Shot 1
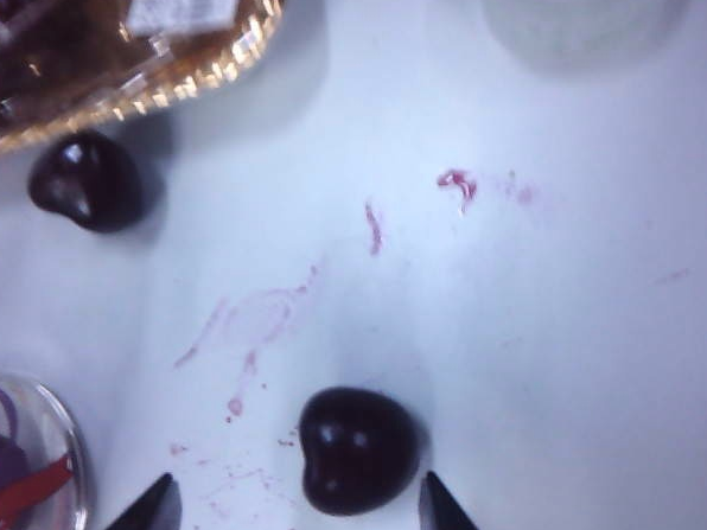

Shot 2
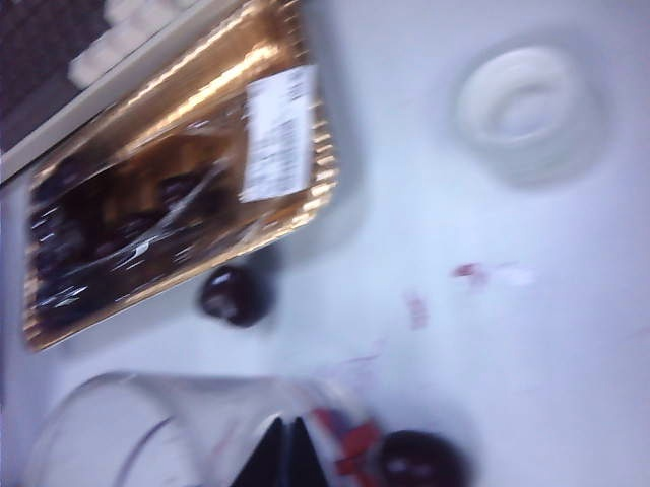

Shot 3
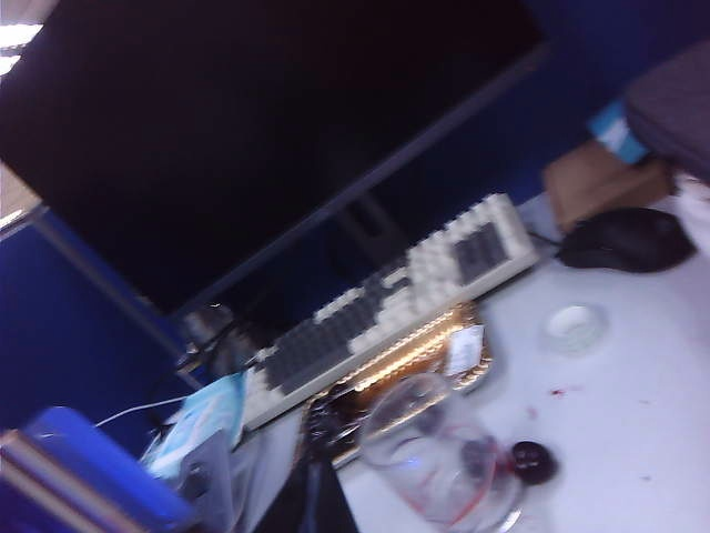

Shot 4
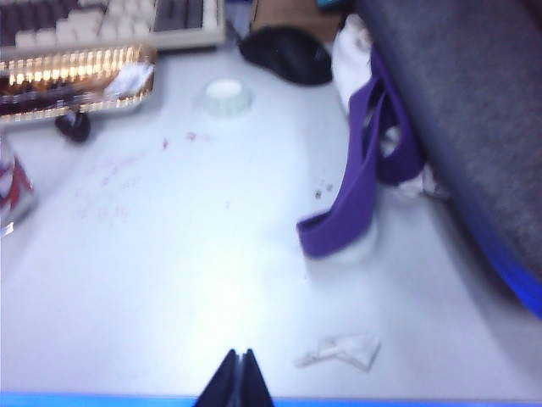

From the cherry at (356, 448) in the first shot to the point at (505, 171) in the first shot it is 3.0 inches.
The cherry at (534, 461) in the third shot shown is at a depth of 13.2 inches.
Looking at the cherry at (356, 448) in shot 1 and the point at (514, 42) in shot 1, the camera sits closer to the cherry at (356, 448) in shot 1.
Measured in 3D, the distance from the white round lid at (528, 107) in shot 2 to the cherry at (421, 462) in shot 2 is 5.0 inches.
